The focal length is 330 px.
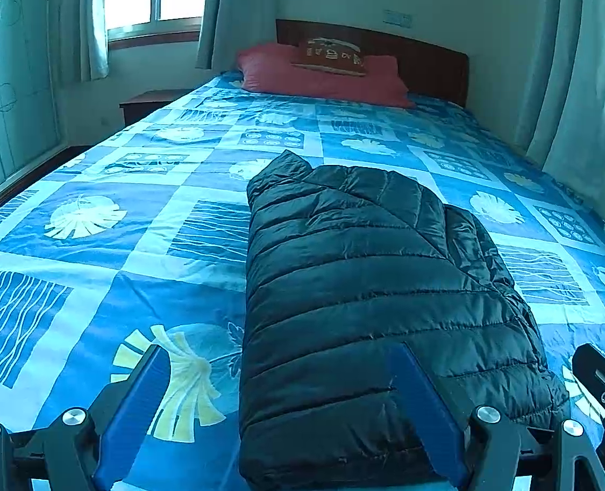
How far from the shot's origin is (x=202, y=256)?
38.1cm

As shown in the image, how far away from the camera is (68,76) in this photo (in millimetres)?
1622

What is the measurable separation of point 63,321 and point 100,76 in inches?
80.44

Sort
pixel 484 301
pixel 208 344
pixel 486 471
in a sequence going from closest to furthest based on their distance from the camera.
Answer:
pixel 486 471 → pixel 484 301 → pixel 208 344

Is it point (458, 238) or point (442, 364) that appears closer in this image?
point (442, 364)

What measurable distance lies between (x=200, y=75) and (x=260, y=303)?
6.243 ft

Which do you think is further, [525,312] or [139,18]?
[139,18]

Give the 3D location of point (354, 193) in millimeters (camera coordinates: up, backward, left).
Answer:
(57, -352, -57)

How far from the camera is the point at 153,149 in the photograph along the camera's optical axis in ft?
2.22

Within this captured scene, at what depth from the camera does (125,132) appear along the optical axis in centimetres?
78.7

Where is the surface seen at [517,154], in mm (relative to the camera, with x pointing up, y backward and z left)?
(361, -1058, -842)

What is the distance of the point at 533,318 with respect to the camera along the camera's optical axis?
9.03 inches

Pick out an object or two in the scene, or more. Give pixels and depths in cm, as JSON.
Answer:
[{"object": "black quilted puffer jacket", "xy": [374, 300], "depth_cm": 22.2}, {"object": "nightstand", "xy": [149, 103], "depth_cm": 153.7}]

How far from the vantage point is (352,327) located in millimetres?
206

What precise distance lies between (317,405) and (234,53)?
73.58 inches

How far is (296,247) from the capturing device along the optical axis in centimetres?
28.5

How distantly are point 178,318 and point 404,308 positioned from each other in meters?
0.21

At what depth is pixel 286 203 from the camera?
1.174 feet
